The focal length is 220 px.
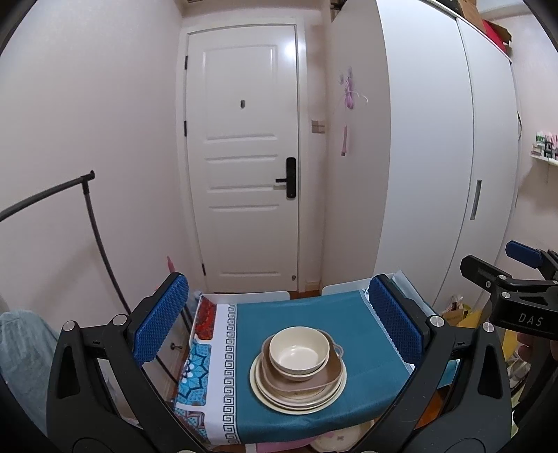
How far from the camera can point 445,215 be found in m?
0.721

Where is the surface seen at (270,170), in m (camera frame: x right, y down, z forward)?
(-0.045, -0.337, 1.456)

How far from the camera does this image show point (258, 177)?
1472 mm

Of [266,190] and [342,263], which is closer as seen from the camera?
[342,263]

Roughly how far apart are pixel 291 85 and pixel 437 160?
1.059 metres

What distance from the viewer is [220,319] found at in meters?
0.602

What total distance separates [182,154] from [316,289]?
62.32 inches

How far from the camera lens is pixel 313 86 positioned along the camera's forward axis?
125.6cm

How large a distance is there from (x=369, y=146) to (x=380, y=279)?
0.824 metres

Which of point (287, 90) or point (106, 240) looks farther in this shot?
point (287, 90)

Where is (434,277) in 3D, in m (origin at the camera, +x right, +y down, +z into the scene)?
(0.812, 0.303, 0.849)

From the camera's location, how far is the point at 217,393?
0.351 metres

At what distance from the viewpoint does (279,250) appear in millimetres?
1681

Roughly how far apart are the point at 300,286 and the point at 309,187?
0.893 meters

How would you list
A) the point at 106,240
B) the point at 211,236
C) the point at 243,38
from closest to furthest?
the point at 106,240 < the point at 243,38 < the point at 211,236

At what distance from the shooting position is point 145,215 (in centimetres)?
95.0

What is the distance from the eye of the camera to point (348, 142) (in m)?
0.999

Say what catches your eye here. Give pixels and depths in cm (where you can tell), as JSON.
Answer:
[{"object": "white door", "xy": [244, 157], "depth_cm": 141.3}, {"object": "pale dish", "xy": [338, 441]}, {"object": "tall white wardrobe", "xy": [436, 157], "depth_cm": 62.7}, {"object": "cream bowl", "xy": [299, 352]}, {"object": "teal tablecloth", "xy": [358, 369], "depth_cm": 40.8}, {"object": "brown square plate", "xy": [276, 378], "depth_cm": 37.2}]
